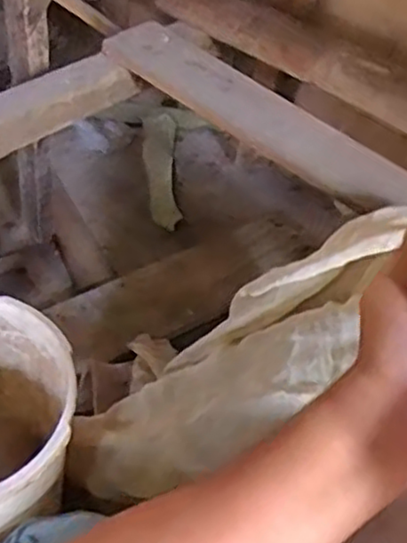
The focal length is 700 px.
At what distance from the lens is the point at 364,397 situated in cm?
34.5

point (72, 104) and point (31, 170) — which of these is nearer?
point (72, 104)

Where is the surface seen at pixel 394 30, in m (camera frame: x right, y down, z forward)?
(0.293, -0.374, 1.128)

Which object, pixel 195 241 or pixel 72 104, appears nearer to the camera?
pixel 72 104

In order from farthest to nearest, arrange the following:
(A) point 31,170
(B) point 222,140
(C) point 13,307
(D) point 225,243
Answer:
(B) point 222,140 → (D) point 225,243 → (A) point 31,170 → (C) point 13,307

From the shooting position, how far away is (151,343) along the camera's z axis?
92.2 centimetres

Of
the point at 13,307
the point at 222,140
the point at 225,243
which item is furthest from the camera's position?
the point at 222,140

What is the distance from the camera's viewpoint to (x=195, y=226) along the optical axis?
119.9 cm

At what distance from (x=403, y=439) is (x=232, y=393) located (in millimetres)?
315

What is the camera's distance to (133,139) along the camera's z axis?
1413 millimetres

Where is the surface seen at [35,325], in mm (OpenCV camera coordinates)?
(-169, 55, 690)

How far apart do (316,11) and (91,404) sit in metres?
0.737

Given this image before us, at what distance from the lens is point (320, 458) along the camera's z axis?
338 millimetres

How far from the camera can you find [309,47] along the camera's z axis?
89.0cm

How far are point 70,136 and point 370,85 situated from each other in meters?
0.723

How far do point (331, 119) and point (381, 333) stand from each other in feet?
3.177

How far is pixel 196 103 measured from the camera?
82.4 cm

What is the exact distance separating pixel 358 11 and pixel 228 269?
460 mm

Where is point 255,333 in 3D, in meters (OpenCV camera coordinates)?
(0.051, 0.062, 0.702)

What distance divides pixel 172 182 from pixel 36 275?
349mm

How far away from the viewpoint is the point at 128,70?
86.5 cm

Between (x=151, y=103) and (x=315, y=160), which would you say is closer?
(x=315, y=160)

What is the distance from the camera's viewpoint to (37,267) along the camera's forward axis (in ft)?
3.481
